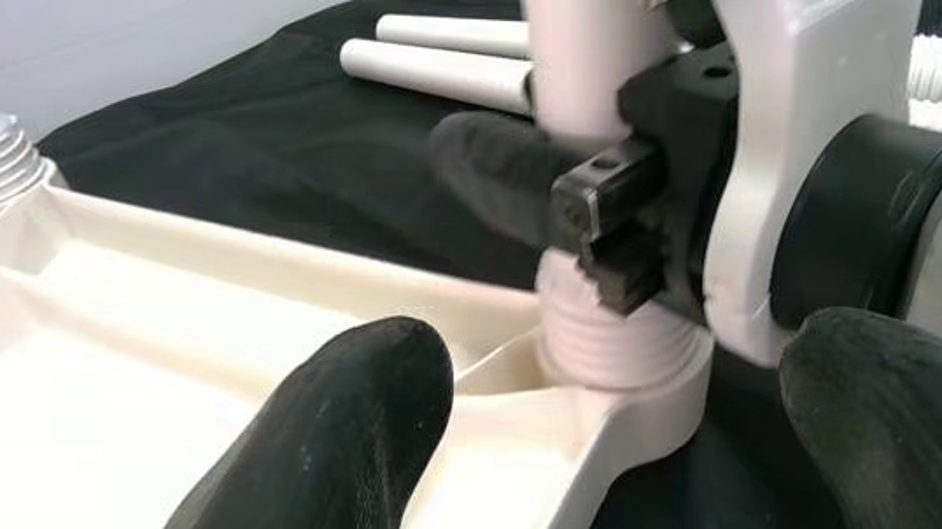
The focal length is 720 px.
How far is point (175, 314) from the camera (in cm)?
28.8
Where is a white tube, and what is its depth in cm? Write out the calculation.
Pixel: (478, 79)
Opposite edges: (433, 93), (439, 50)
Size in the image = √((439 - 433)² + (93 - 50)²) = 43 px
Actual size ≈ 2.5 cm
Depth = focal length × actual size / size in the image = 720 × 2.5 / 43 = 41.9 cm
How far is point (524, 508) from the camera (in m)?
0.193
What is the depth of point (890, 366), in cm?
7.6
